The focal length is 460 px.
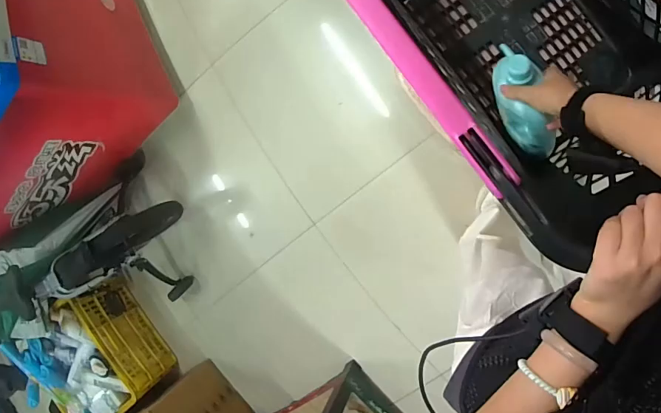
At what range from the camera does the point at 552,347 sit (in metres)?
0.324

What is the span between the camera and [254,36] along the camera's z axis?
1311 millimetres

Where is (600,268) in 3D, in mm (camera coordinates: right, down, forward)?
(187, 51, 281)

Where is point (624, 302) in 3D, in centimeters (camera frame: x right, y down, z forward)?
(20.7, 8.0, 27.9)

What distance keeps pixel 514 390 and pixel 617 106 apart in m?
0.261

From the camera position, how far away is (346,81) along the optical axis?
1236 mm

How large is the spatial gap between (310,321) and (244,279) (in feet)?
0.826

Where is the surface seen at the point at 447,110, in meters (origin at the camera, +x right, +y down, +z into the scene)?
(0.082, -0.068, 0.308)

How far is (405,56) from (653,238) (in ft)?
0.738

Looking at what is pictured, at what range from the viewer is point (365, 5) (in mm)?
313

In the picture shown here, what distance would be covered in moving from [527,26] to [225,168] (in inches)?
40.63

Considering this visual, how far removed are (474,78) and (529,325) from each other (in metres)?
0.480

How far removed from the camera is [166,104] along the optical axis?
1431mm

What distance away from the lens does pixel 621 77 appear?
2.068 ft

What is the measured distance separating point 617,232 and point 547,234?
0.171 ft

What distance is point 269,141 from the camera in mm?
1369

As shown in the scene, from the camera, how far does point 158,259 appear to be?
1447mm

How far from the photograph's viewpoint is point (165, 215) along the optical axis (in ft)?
4.798
